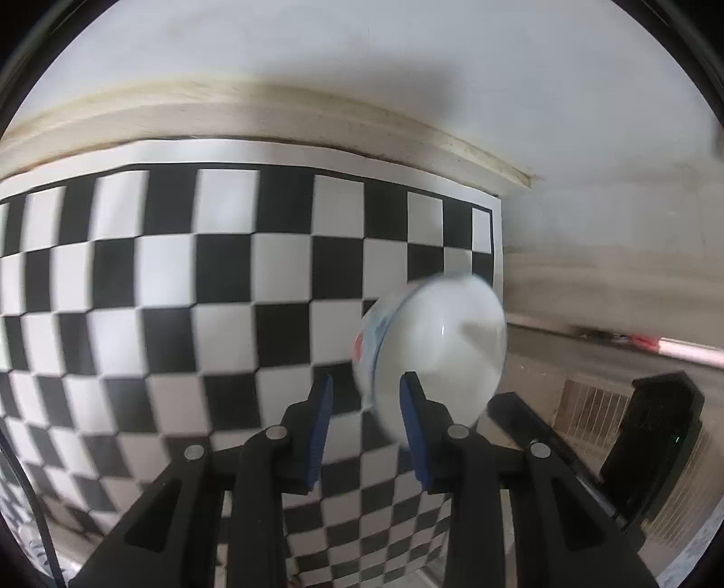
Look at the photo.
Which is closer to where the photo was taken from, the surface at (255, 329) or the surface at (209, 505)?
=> the surface at (209, 505)
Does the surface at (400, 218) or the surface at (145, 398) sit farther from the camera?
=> the surface at (400, 218)
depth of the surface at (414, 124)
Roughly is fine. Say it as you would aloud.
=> eighteen centimetres
